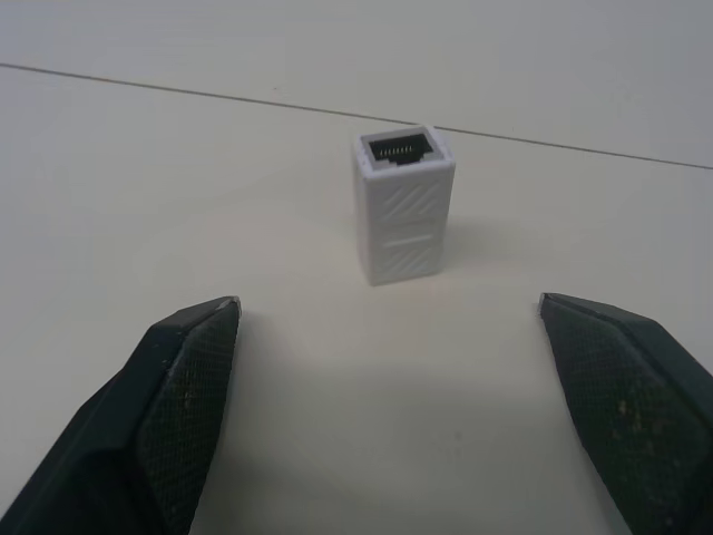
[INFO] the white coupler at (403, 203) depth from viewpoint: 9.5 centimeters
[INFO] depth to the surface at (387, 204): 9.4 centimeters
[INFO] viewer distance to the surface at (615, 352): 7.0 centimeters
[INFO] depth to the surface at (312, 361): 10.1 centimeters
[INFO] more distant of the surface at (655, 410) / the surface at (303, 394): the surface at (303, 394)
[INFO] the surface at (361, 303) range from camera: 11.1 centimeters
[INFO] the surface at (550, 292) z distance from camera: 10.2 centimeters
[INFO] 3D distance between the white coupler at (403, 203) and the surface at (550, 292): 4.1 centimeters
